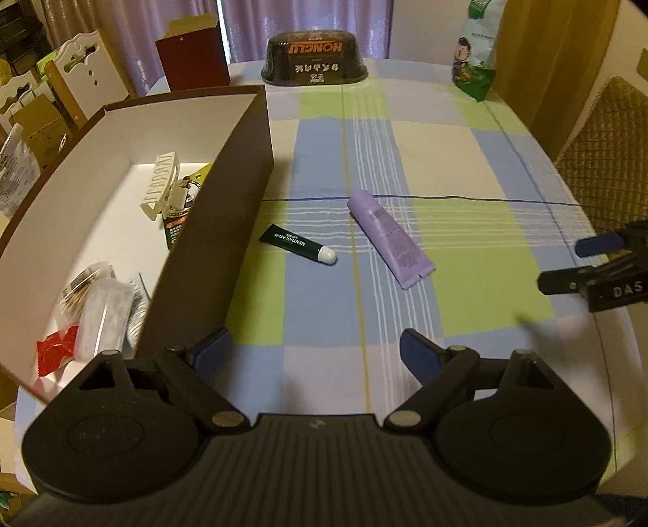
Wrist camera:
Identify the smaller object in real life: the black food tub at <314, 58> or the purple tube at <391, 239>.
the purple tube
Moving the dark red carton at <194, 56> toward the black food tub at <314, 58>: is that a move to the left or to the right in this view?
right
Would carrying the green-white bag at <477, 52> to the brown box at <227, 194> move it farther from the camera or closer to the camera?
closer
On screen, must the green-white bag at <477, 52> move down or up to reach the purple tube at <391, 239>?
down
